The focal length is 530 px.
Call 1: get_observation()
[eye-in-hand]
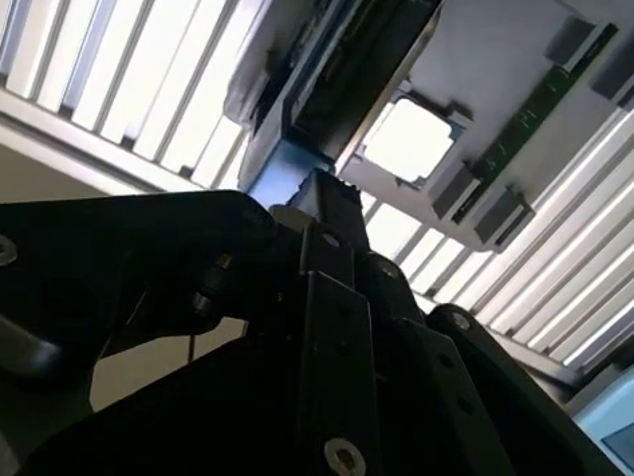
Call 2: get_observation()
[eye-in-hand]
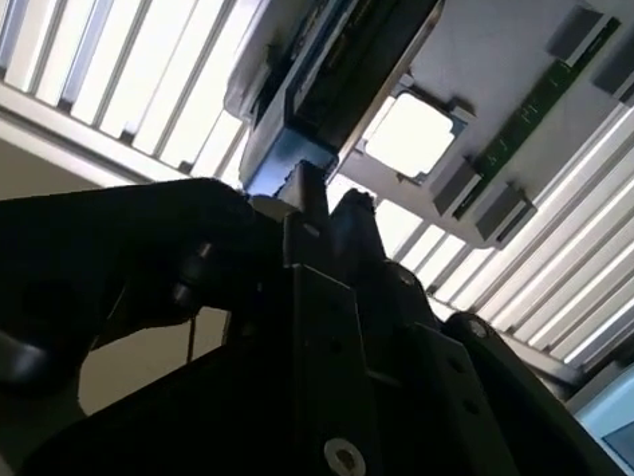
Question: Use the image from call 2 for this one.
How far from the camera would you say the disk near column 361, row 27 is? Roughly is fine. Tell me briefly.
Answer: The depth is 152 mm.

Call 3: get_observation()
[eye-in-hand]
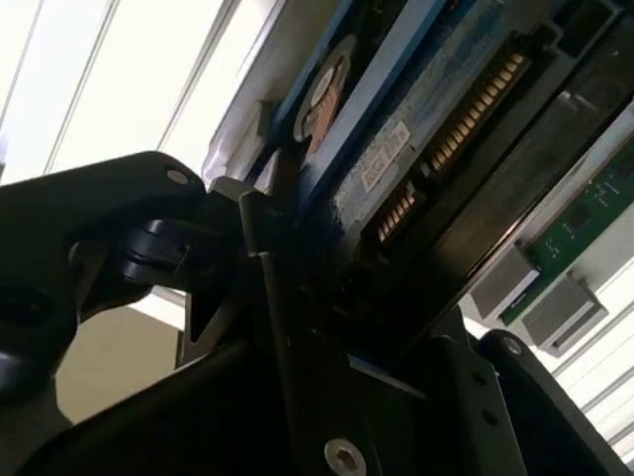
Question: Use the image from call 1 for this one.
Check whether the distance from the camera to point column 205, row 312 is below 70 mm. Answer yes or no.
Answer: No.

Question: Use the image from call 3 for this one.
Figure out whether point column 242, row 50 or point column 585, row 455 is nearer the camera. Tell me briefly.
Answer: The closer one is point column 585, row 455.

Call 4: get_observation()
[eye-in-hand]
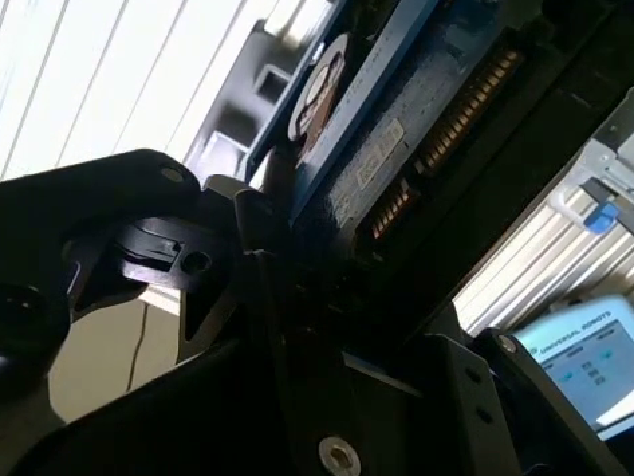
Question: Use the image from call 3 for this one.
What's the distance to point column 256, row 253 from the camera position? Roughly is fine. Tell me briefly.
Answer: Roughly 97 mm from the viewpoint.

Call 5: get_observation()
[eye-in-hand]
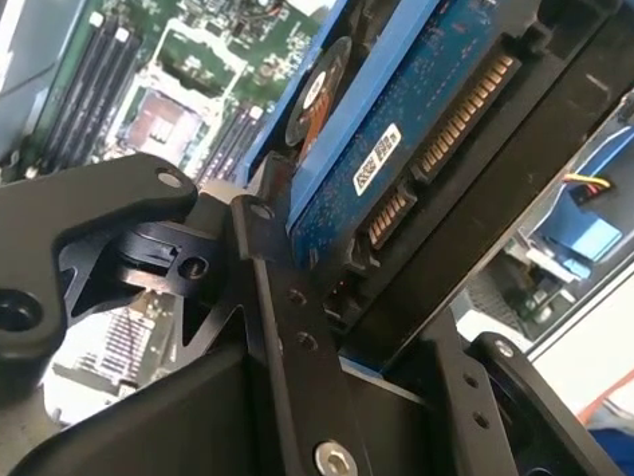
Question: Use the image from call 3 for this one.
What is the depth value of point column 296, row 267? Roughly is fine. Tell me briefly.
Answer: Estimated at 101 mm.

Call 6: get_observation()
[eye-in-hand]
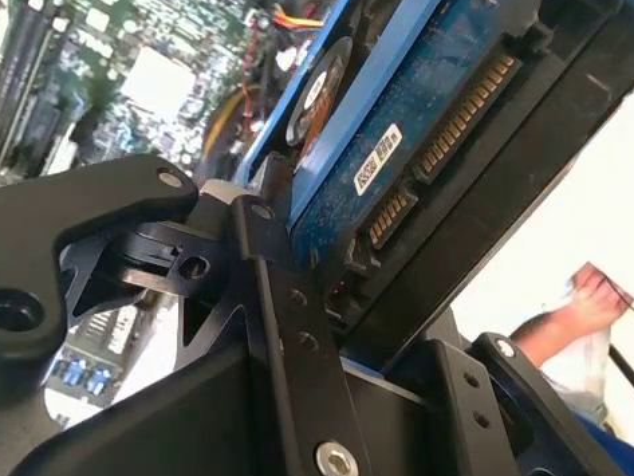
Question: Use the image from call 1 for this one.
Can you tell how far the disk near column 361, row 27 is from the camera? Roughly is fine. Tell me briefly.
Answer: Somewhere near 152 mm.

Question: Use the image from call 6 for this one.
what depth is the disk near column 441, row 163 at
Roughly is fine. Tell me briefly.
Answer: 94 mm.

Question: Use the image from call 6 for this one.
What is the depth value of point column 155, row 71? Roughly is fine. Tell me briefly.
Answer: The depth is 419 mm.

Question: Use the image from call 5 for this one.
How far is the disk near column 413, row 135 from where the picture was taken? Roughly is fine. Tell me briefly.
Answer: 98 mm, roughly.

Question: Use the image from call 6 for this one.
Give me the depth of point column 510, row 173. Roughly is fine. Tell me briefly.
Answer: About 90 mm from the camera.

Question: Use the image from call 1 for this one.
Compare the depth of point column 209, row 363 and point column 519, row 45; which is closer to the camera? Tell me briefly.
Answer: Going with point column 209, row 363.

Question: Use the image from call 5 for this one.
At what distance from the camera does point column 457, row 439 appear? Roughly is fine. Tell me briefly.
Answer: Depth: 81 mm.

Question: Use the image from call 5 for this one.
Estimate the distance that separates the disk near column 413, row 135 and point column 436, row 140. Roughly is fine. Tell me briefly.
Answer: I get 5 mm.

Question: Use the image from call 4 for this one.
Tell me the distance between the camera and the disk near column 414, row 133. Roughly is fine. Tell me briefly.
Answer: About 97 mm from the camera.

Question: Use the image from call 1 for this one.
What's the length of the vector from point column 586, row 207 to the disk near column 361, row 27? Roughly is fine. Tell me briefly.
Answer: Approximately 274 mm.

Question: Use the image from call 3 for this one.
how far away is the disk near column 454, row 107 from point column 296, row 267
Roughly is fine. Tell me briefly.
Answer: approx 40 mm

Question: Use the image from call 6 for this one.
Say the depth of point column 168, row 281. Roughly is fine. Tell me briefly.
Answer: 102 mm.

